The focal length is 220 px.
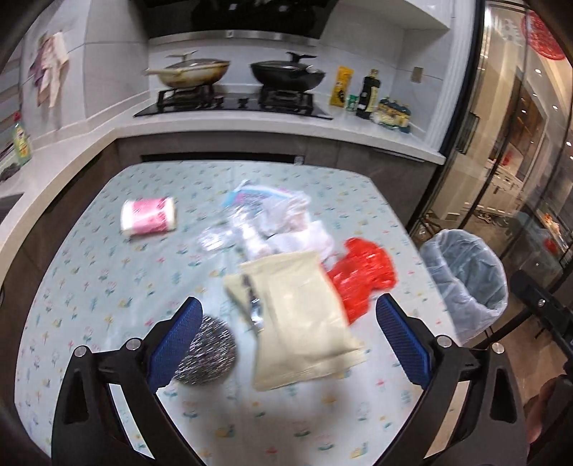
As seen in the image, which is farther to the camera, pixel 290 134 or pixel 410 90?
pixel 410 90

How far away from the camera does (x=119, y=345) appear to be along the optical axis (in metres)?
0.176

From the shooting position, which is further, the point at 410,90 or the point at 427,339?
the point at 410,90

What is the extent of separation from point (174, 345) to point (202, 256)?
23.3cm

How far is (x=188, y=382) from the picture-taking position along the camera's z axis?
154mm

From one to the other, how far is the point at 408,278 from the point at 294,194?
0.243 metres

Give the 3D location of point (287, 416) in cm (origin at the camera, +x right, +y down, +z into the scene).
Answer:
(0.0, 18.0, 16.0)

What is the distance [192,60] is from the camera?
63.3 cm

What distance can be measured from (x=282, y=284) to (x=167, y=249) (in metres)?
0.197

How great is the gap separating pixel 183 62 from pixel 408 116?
1.071 metres

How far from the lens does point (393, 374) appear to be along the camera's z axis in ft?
0.649

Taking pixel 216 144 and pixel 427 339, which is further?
pixel 216 144

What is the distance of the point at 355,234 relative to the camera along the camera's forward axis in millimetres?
372

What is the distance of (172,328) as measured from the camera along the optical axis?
0.251 ft

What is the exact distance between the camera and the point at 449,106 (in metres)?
0.668

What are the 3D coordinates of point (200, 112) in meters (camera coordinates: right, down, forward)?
(-0.302, -0.419, 0.641)

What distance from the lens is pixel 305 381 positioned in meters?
0.190
